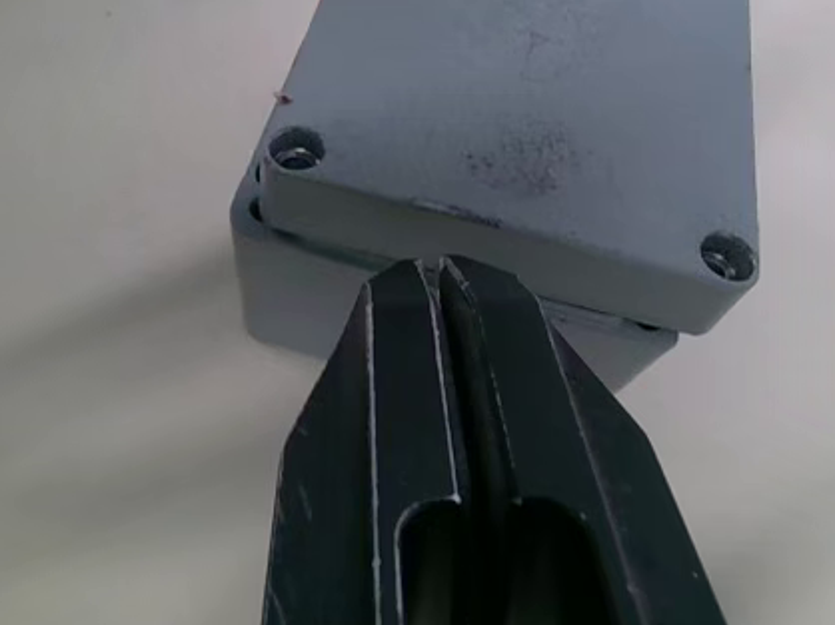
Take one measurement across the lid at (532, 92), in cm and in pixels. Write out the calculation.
Real span ≈ 6.7 cm
Opposite edges: (307, 37), (753, 147)
Span in the image = √((753 - 307)² + (147 - 37)²) = 459 px
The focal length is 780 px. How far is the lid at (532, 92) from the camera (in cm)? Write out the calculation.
Depth = focal length · real span / span in the image = 780 · 6.7 / 459 = 11.4 cm
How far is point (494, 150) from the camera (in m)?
0.108
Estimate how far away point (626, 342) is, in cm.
11.7
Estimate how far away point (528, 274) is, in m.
0.109
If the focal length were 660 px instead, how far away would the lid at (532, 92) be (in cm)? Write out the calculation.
Depth = focal length · real span / span in the image = 660 · 6.7 / 459 = 9.6 cm
